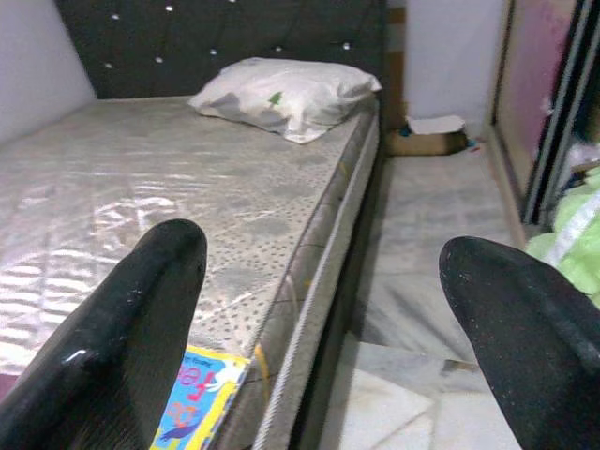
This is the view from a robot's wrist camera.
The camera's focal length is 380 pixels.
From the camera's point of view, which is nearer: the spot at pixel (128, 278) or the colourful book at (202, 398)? The spot at pixel (128, 278).
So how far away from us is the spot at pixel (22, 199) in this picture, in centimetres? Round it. 101 cm.
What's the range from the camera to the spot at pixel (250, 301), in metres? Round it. 0.59 m.
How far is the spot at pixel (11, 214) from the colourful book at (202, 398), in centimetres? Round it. 81 cm.
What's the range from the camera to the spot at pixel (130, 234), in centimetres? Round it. 79 cm.
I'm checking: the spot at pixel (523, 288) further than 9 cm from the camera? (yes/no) No.
